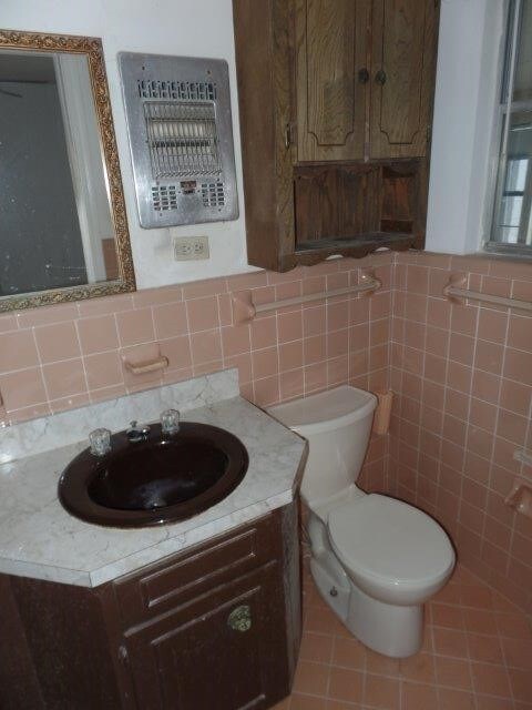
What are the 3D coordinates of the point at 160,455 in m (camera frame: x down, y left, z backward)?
(0.30, 0.32, -1.40)

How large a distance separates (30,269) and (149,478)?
668 mm

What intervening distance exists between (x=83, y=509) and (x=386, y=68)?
1455 mm

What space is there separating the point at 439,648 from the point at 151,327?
4.88ft

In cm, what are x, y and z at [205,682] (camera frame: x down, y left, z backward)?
(85, 16, -121)

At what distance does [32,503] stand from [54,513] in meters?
0.08

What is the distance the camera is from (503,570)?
1786 mm

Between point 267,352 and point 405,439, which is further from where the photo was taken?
point 405,439

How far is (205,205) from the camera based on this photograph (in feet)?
4.62

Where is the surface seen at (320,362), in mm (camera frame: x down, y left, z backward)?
(28, -212, -1818)

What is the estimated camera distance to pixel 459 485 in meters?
1.86

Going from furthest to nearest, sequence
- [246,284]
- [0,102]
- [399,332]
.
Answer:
[399,332] → [246,284] → [0,102]

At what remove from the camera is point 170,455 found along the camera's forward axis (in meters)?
1.41

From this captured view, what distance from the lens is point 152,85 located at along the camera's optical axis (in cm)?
125

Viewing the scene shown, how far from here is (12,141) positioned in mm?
1133

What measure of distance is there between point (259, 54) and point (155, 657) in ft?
5.03

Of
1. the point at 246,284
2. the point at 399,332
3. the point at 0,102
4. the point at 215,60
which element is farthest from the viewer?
the point at 399,332

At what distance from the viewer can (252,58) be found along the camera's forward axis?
1.28 m

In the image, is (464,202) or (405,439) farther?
(405,439)

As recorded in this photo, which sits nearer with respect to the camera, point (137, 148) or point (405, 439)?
point (137, 148)

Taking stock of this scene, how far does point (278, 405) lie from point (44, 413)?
2.62 feet

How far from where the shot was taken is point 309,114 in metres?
1.29

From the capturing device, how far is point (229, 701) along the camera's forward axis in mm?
1296
